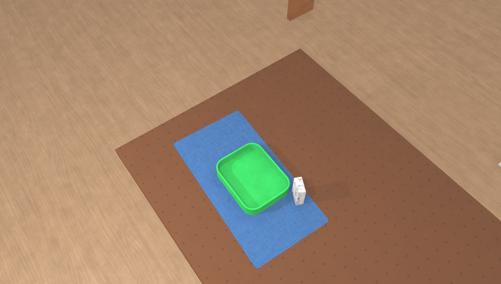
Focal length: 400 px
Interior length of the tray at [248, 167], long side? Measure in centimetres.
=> 18.3
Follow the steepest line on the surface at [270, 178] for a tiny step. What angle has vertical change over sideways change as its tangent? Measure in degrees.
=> 0
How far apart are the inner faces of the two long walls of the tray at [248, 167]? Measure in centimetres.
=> 14.4
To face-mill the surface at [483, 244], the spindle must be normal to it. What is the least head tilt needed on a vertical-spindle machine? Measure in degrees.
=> 0
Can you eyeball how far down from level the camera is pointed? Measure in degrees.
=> 56
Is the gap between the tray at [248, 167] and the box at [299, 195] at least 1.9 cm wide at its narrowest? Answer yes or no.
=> No
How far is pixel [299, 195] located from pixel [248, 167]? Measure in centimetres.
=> 19.2
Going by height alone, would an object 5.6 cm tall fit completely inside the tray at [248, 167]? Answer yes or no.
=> No
